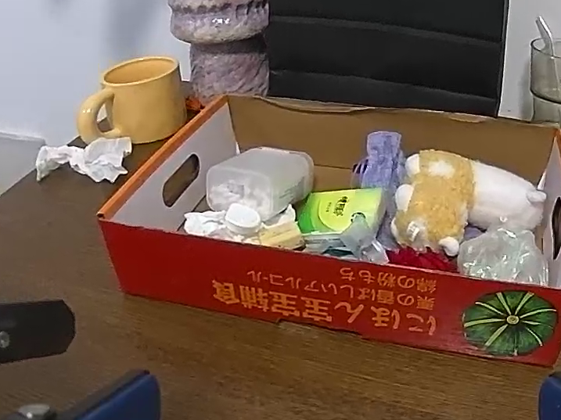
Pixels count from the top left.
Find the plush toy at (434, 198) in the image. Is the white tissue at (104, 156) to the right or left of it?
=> Left
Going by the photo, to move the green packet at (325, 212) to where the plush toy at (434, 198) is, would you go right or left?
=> Right
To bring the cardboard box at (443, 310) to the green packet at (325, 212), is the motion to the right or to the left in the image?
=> Left
